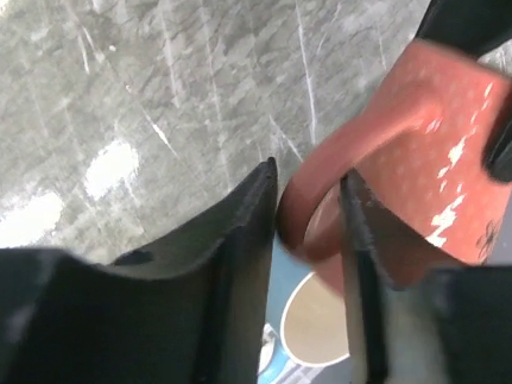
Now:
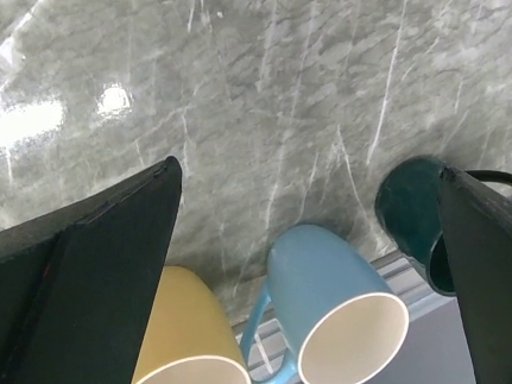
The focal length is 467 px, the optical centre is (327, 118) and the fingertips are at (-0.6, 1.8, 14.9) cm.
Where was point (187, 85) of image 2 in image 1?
[105, 122]
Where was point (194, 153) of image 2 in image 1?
[137, 183]
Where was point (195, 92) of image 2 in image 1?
[116, 126]
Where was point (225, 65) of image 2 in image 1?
[135, 93]
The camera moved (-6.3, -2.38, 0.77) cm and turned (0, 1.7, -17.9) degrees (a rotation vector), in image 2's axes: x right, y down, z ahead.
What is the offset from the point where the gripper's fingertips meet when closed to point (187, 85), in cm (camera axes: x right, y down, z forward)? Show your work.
In image 1: (105, 122)
Lens distortion: small
With the camera's turn undone = (105, 122) rotated by (0, -1.7, 17.9) degrees = (98, 50)
Shift in x = 98 - 187 = -89 px
Pixels from centre = 98 - 327 = -229 px
Depth = (focal length × move right - pixels from centre × move ahead) / shift = (467 × (-6.3) - (-229) × 0.77) / (-89) = (-2942.1 - (-176.33)) / (-89) = -2765.77 / (-89) = 31.1 cm
Right of the camera = (x - centre x) × depth / focal length = (187 - 327) × 31.1 / 467 = -9.3 cm
Down from the camera = (y - centre y) × depth / focal length = (85 - 118) × 31.1 / 467 = -2.2 cm
From the fingertips = (right, down, depth) - fingertips = (-9.3, -2.2, 31.1) - (-0.6, 1.8, 14.9) = (-8.7, -4.0, 16.2) cm
Between the fingers? no
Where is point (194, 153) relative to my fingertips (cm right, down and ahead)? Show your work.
In image 1: (137, 183)
Lens distortion: small
With the camera's turn undone = (137, 183) rotated by (0, -1.7, 17.9) degrees = (110, 119)
Shift in x = 110 - 194 = -84 px
Pixels from centre = 110 - 327 = -217 px
Depth = (focal length × move right - pixels from centre × move ahead) / shift = (467 × (-6.3) - (-217) × 0.77) / (-84) = (-2942.1 - (-167.09)) / (-84) = -2775.01 / (-84) = 33.0 cm
Right of the camera = (x - centre x) × depth / focal length = (194 - 327) × 33.0 / 467 = -9.4 cm
Down from the camera = (y - centre y) × depth / focal length = (153 - 118) × 33.0 / 467 = 2.5 cm
From the fingertips = (right, down, depth) - fingertips = (-9.4, 2.5, 33.0) - (-0.6, 1.8, 14.9) = (-8.8, 0.7, 18.1) cm
Between the fingers? no
